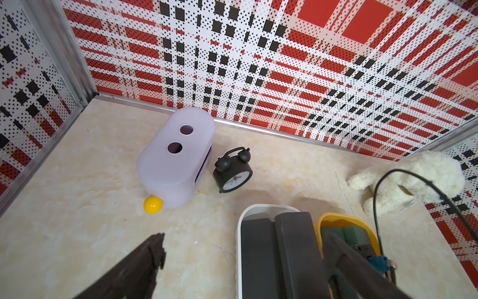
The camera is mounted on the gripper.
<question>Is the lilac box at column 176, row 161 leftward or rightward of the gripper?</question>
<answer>Left</answer>
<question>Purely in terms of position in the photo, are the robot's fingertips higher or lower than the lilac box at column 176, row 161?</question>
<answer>Lower</answer>
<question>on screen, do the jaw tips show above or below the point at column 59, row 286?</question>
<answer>Above</answer>
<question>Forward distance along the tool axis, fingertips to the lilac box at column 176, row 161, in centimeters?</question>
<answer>About 19.7 centimeters</answer>
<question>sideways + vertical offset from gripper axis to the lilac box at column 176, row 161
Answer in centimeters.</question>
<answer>11.8 centimeters to the left; 6.8 centimeters down</answer>
